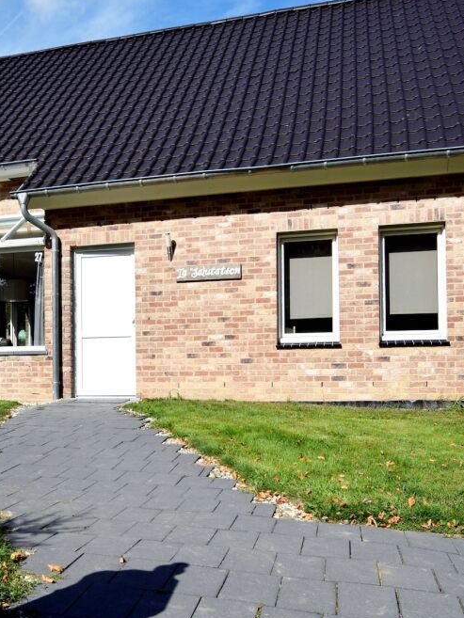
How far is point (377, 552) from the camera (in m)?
4.20
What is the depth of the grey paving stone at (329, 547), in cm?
427.3
